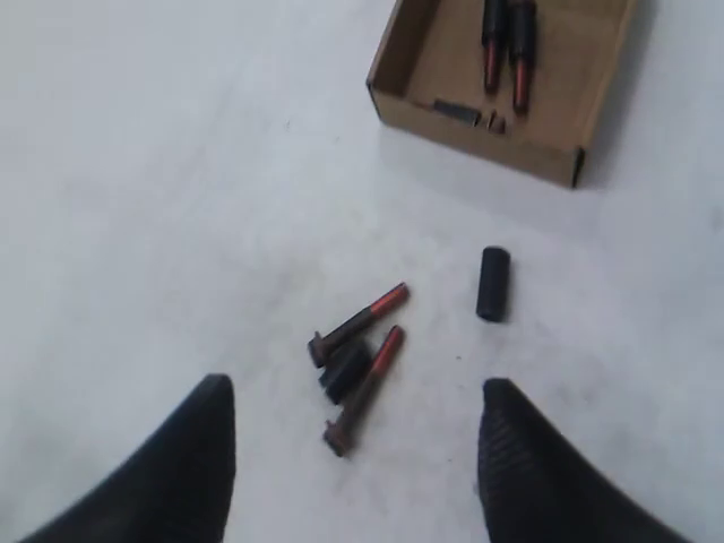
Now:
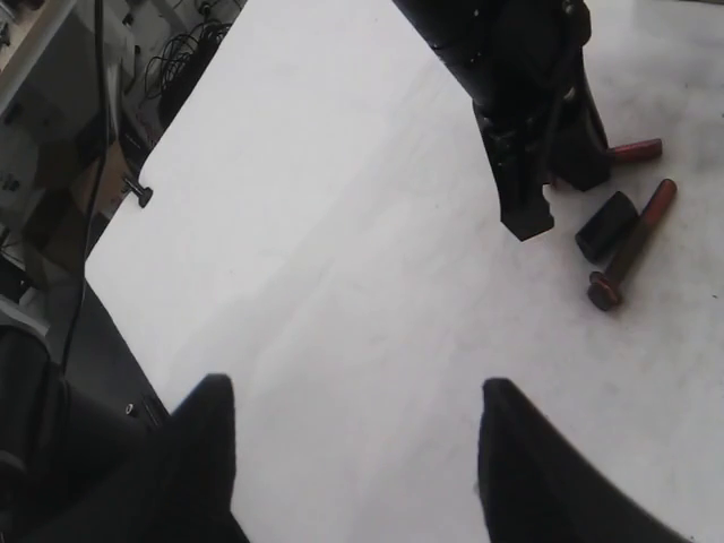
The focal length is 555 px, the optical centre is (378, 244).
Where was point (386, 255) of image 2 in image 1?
[138, 402]
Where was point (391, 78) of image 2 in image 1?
[127, 172]
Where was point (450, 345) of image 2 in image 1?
hidden
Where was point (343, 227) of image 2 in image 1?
[85, 366]
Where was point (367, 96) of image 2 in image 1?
[99, 193]
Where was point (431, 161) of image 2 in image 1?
[181, 282]
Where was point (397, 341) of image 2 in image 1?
hidden
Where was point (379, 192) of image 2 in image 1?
[124, 321]
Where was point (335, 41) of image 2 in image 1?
[53, 113]
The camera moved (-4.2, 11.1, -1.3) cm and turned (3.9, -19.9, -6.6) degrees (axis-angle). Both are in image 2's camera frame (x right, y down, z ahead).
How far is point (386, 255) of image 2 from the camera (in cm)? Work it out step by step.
Same point in image 1: (138, 402)
Lens distortion: small
Corrected for the turn = (138, 402) rotated by (-3.9, 19.9, 6.6) degrees = (324, 412)
Parallax in y = 412 - 255 = 157 px
Pixels from centre = 412 - 244 = 168 px
Depth = (focal length * move down - pixels from centre * move ahead) / parallax = (555 * 11.1 - 168 * (-1.3)) / 157 = (6160.5 - (-218.4)) / 157 = 6378.9 / 157 = 40.6 cm
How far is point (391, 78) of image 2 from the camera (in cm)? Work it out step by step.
Same point in image 1: (127, 172)
Lens distortion: small
Corrected for the turn = (127, 172) rotated by (-3.9, 19.9, 6.6) degrees = (342, 200)
Parallax in y = 200 - 78 = 122 px
Pixels from centre = 200 - 244 = -44 px
Depth = (focal length * move down - pixels from centre * move ahead) / parallax = (555 * 11.1 - (-44) * (-1.3)) / 122 = (6160.5 - 57.2) / 122 = 6103.3 / 122 = 50.0 cm
